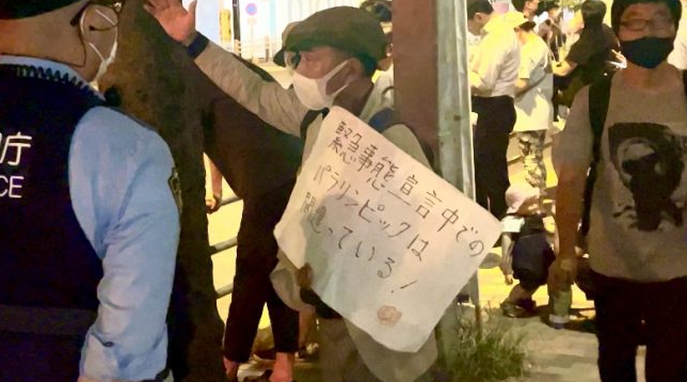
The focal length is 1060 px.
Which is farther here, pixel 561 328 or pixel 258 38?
pixel 258 38

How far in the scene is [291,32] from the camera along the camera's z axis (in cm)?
330

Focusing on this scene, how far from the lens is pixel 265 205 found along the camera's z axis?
483cm

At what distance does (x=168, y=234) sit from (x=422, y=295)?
4.17ft

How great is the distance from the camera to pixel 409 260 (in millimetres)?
3023

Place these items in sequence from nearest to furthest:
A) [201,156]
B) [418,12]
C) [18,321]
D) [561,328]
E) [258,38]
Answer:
[18,321]
[201,156]
[418,12]
[561,328]
[258,38]

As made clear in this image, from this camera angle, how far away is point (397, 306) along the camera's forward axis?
301 centimetres

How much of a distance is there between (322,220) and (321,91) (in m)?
0.42

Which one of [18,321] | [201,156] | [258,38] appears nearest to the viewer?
[18,321]

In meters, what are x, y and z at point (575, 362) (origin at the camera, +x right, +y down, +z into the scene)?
(1.21, 0.89, 5.61)

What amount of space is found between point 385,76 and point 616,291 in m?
1.97

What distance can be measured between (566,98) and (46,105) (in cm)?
625

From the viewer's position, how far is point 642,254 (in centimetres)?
362

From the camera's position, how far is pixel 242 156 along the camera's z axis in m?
4.83

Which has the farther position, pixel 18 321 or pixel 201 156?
pixel 201 156

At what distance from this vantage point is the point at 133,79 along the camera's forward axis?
10.7 ft

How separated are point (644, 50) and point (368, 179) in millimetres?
1135

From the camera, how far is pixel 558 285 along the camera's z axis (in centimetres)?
383

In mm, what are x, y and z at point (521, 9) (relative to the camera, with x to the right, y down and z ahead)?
(1544, -1584, 9337)

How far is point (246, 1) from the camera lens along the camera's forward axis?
116 feet

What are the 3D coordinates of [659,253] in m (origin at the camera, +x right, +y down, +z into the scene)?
(1.06, 0.21, 3.61)

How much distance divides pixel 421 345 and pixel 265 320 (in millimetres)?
3658
